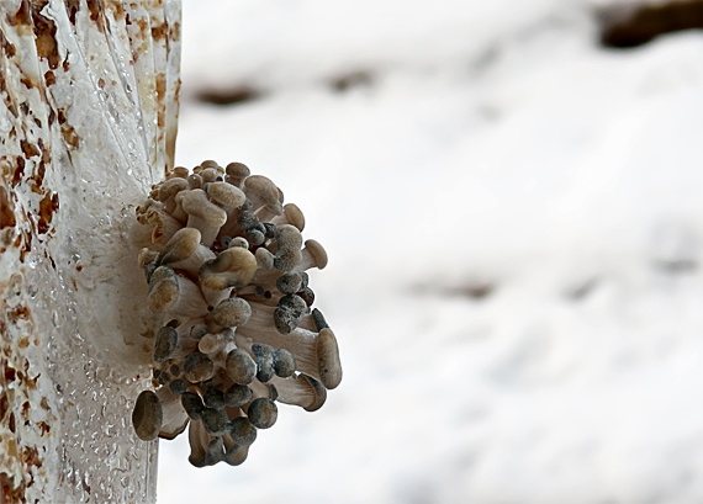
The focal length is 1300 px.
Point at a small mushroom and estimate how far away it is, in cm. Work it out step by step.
Position in the image: (328, 359)
Edges: (324, 328), (332, 388)
Apparent span = √((332 - 324)² + (388 - 328)²) = 61 px
True span ≈ 2.1 cm
Distance = focal length · true span / apparent span = 1300 · 2.1 / 61 = 44.8 cm
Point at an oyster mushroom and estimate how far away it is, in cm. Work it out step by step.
Position in the image: (228, 311)
Edges: (216, 163), (236, 463)
Apparent span = √((236 - 216)² + (463 - 163)²) = 301 px
True span ≈ 10.5 cm
Distance = focal length · true span / apparent span = 1300 · 10.5 / 301 = 45.3 cm
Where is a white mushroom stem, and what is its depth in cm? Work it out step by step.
Position in the image: (283, 341)
Edges: (237, 328), (316, 355)
Apparent span = √((316 - 237)² + (355 - 328)²) = 83 px
True span ≈ 3.0 cm
Distance = focal length · true span / apparent span = 1300 · 3.0 / 83 = 47.0 cm
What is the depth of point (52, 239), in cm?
43.9
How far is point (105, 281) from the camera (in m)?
0.462
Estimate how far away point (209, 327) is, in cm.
44.3
